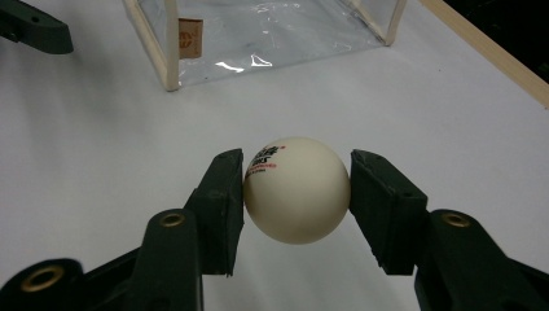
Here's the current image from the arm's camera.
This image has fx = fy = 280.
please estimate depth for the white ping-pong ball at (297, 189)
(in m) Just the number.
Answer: 0.075
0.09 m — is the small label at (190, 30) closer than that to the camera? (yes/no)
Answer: No.
